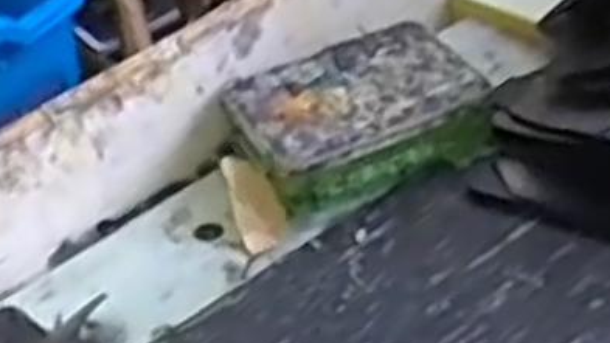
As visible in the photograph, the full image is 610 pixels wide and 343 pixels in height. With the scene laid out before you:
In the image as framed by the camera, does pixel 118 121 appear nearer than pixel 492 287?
No

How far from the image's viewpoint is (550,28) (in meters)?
0.942

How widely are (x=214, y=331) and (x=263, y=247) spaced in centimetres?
9.5

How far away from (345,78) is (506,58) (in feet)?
0.528

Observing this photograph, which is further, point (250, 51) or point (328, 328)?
point (250, 51)

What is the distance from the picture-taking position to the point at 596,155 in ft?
2.411

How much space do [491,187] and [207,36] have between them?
0.703ft

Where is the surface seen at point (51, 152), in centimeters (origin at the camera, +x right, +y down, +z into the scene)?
(-15.7, -1.2, 74.6)

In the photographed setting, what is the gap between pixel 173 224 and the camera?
2.564ft

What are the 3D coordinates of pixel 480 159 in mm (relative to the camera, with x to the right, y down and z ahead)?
(117, -8, 809)

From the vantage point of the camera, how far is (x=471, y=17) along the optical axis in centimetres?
97.8

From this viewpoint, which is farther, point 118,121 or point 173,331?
point 118,121

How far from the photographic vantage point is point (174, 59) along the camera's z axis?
0.793m

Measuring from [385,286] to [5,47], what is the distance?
132.0cm

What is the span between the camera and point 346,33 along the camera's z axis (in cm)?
91.9

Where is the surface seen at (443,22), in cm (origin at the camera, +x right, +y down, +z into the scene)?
(11.2, -12.0, 99.3)

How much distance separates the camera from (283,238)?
753mm

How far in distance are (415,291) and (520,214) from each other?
0.315 ft

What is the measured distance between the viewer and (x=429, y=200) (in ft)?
2.447

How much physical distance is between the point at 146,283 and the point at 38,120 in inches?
4.75

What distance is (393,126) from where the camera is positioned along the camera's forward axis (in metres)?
0.767
